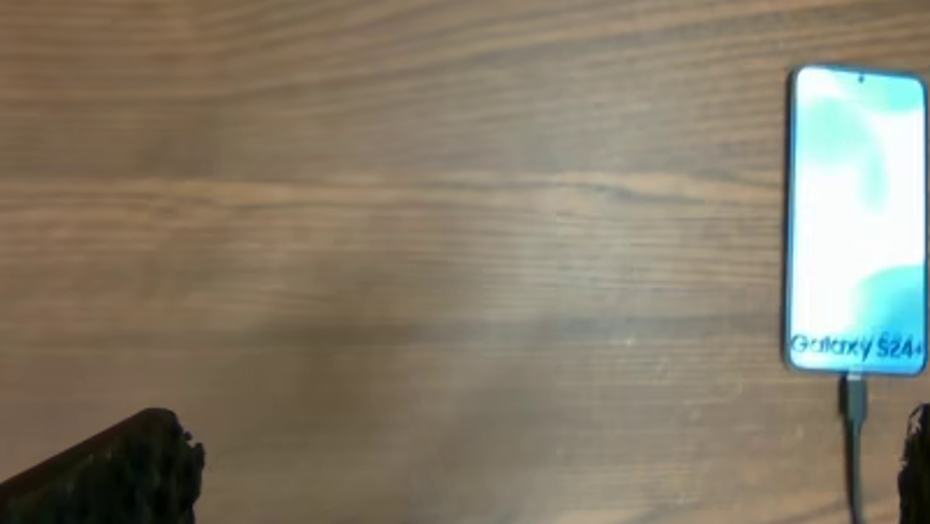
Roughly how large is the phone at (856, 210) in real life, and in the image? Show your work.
Actual size ≈ 15.9 cm
Edges: (856, 68), (856, 372)
Size in the image = 372 − 68 = 304 px
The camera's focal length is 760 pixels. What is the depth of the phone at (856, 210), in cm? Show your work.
Depth = focal length × actual size / size in the image = 760 × 15.9 / 304 = 39.8 cm
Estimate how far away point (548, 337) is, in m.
0.37
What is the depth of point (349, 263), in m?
0.37
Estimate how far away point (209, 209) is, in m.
0.36
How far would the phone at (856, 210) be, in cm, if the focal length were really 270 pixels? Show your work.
Depth = focal length × actual size / size in the image = 270 × 15.9 / 304 = 14.1 cm
